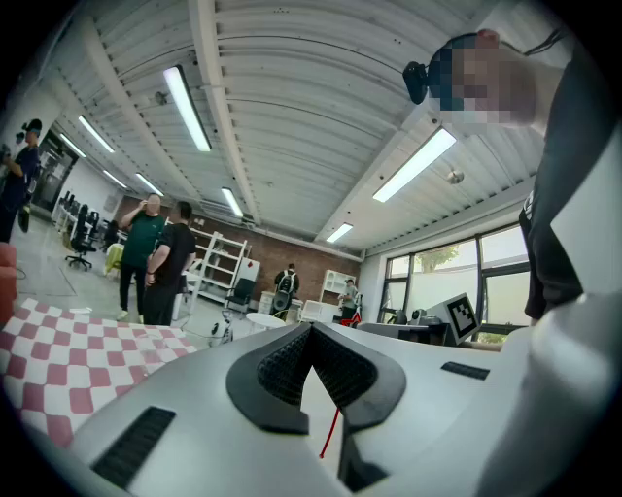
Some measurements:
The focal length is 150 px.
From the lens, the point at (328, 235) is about 431 cm away.
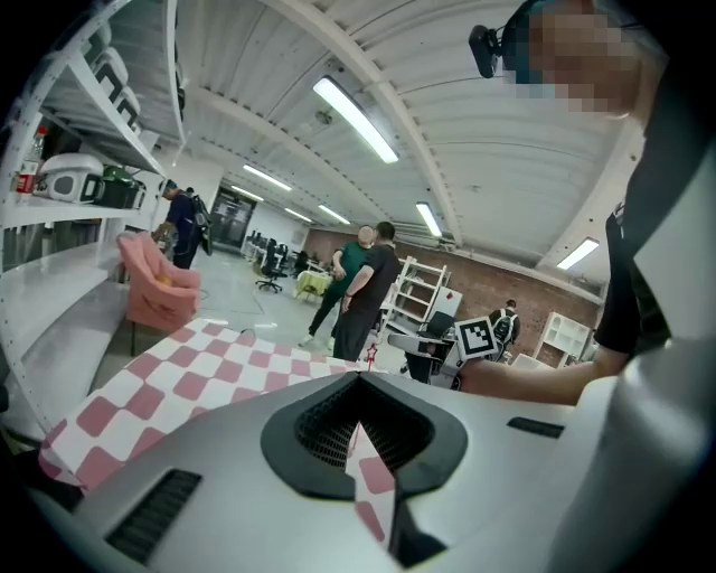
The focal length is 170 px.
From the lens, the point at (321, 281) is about 371 cm away.
